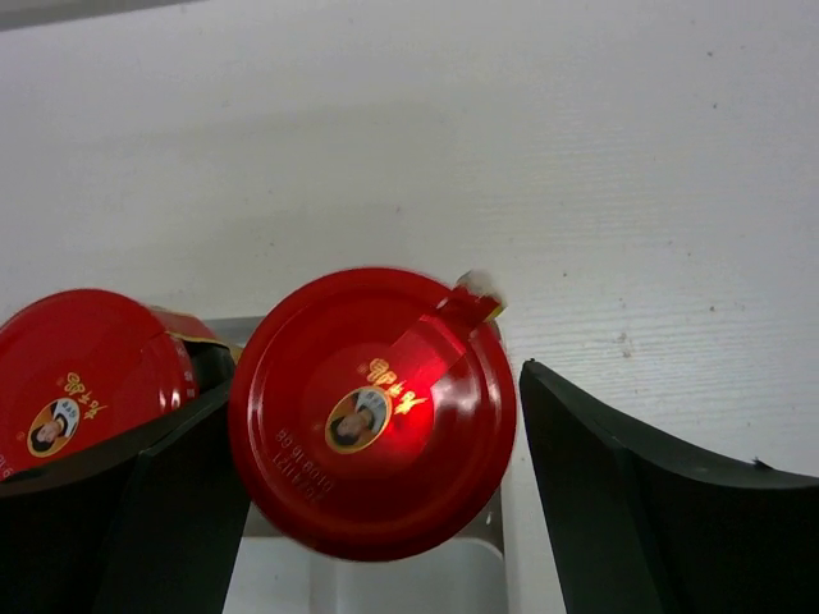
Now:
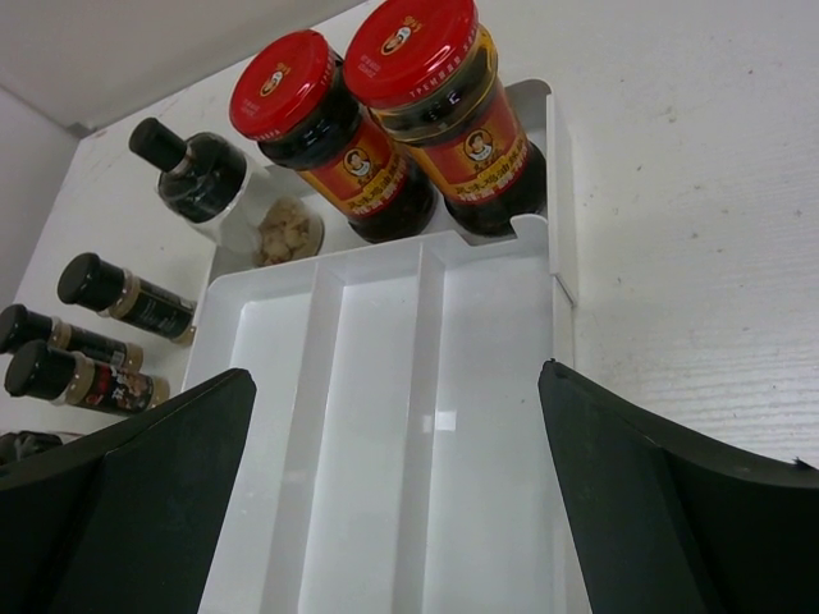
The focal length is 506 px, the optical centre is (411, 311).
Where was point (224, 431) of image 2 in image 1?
on the gripper
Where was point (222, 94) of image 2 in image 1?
out of view
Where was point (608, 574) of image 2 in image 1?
on the gripper
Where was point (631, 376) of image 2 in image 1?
out of view
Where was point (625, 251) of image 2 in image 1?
hidden
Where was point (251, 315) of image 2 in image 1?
hidden
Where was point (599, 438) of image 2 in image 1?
on the gripper
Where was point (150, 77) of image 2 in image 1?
out of view
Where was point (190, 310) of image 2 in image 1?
out of view
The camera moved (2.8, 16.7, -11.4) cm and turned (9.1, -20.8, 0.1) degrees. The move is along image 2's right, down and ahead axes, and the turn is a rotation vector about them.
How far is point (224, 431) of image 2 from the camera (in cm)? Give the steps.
Same point in image 1: it moves with the camera, so can't triangulate
Depth by eye ≈ 12.5 cm
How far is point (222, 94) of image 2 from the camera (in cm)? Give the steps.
Same point in image 1: out of view, so can't triangulate
Depth by eye ≈ 57.7 cm
